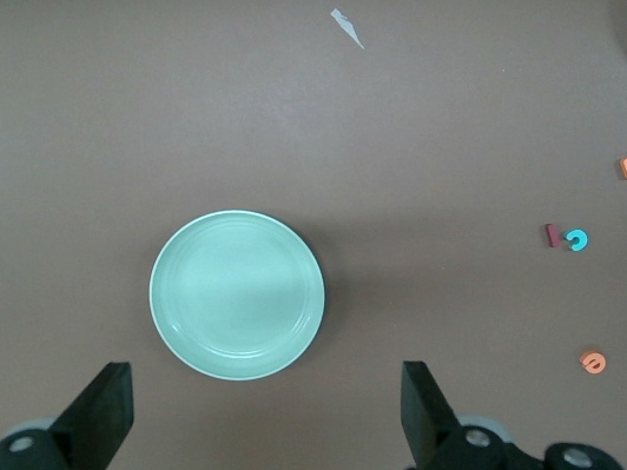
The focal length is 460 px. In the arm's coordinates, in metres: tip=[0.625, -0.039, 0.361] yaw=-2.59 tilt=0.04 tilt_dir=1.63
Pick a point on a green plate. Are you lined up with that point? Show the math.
Green plate: pixel (237, 288)
Where the gripper would land: (294, 213)
Offset right in the picture ≈ -0.069 m
Offset up in the picture ≈ -0.085 m
Picture right, in the arm's axes = (cos(yaw), sin(yaw)) = (cos(-2.59), sin(-2.59)) = (-0.852, -0.524)
Picture up, in the arm's axes = (-sin(yaw), cos(yaw)) = (0.524, -0.852)
Move = offset right * picture right + offset up * picture up = -0.069 * (-0.852, -0.524) + (-0.085) * (0.524, -0.852) = (0.014, 0.109) m
New position = tip + move = (0.625, -0.039) + (0.014, 0.109) = (0.639, 0.070) m
Distance to move = sqrt(0.014^2 + 0.109^2) = 0.110 m
Lined up (within 0.02 m)? 0.110 >= 0.02, so no
